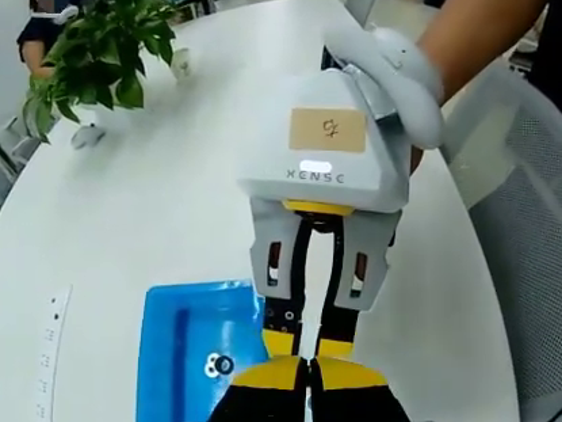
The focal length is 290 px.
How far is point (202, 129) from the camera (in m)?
0.486
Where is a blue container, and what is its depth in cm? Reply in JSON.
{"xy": [199, 327], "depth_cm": 27.7}
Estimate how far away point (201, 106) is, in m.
0.542
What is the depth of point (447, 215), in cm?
32.3
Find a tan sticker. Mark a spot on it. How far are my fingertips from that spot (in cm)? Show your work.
Where the fingertips would meet: pixel (314, 362), depth ≈ 11.6 cm
Tan sticker: pixel (335, 130), depth ≈ 9.2 cm
Forward = object depth - fingertip depth = 9.2 - 11.6 = -2.4 cm
Right of the fingertips ≈ 0.6 cm
Down from the fingertips ≈ -9.1 cm
Total distance = √(forward² + right² + down²) = √((-2.4)² + 0.6² + (-9.1)²) = 9.4 cm
